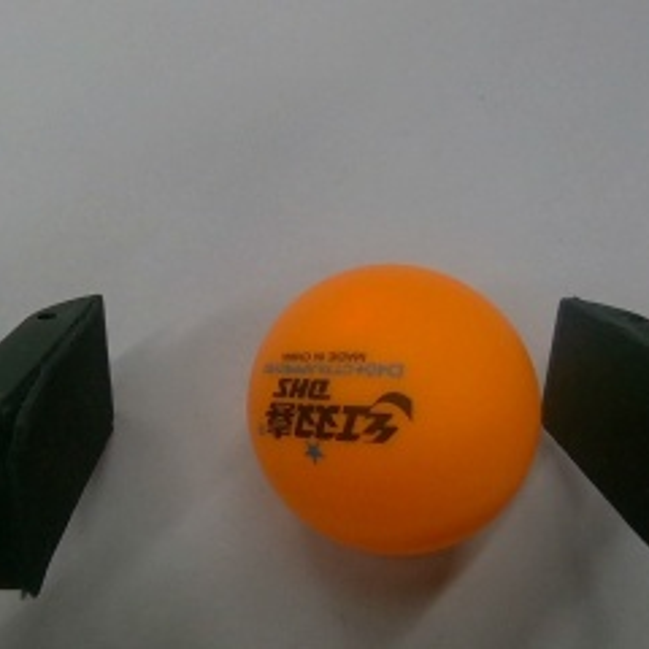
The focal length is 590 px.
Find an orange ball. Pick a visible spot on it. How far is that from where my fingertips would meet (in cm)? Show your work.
Where the fingertips would meet: pixel (320, 335), depth ≈ 11.2 cm
Orange ball: pixel (393, 390), depth ≈ 6.6 cm
Ahead = object depth - fingertip depth = 6.6 - 11.2 = -4.6 cm
Right of the fingertips ≈ 0.4 cm
Down from the fingertips ≈ 0.5 cm
Total distance = sqrt(ahead^2 + right^2 + down^2) = sqrt((-4.6)^2 + 0.4^2 + 0.5^2) = 4.6 cm
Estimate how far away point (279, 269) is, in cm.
11.9
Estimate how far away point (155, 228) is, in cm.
12.2
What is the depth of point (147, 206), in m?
0.12
